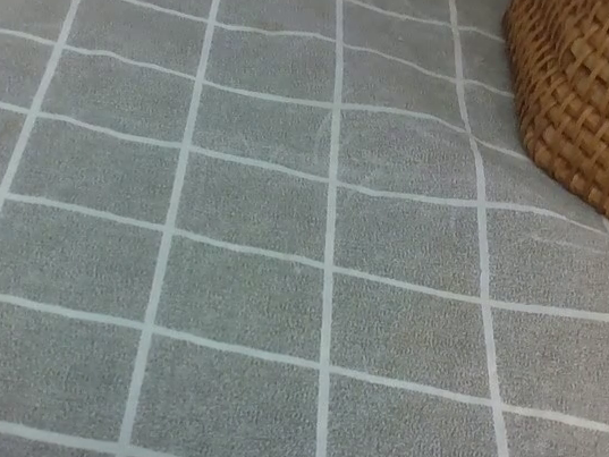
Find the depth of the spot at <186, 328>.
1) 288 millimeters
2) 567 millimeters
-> 1)
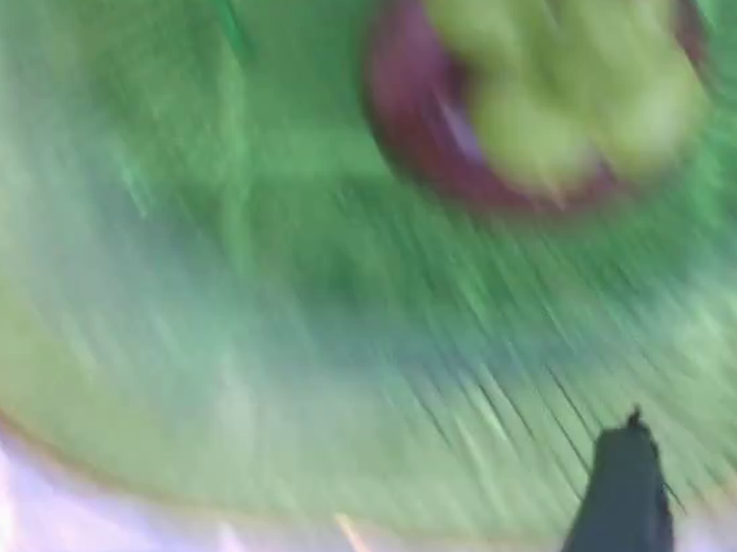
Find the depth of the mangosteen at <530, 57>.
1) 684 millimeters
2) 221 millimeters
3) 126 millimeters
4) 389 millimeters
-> 2)
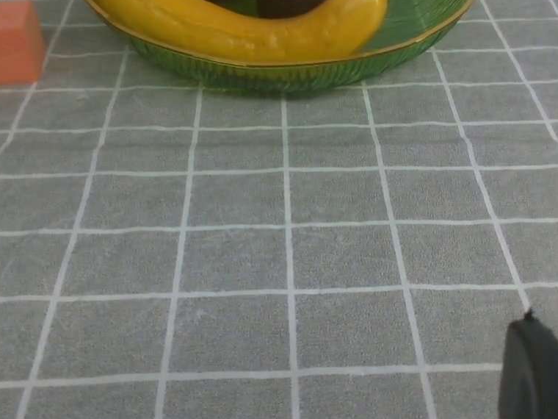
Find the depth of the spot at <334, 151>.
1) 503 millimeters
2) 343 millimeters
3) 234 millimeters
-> 2)
